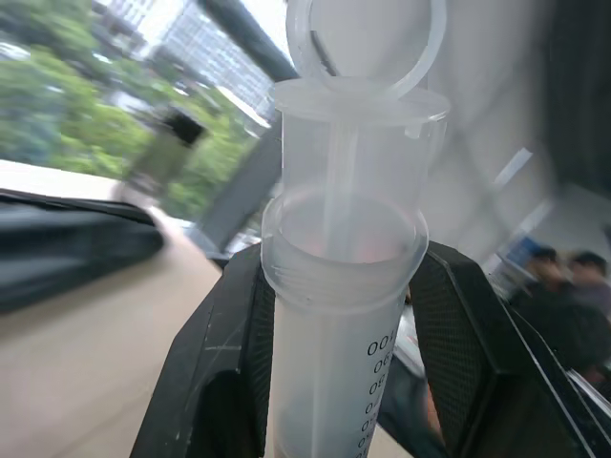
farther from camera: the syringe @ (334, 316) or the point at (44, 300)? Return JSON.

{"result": "point at (44, 300)"}

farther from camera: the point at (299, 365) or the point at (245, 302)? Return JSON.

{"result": "point at (299, 365)"}

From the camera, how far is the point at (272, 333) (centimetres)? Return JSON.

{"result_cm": 8.4}

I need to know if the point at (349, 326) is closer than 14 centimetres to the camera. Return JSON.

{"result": true}

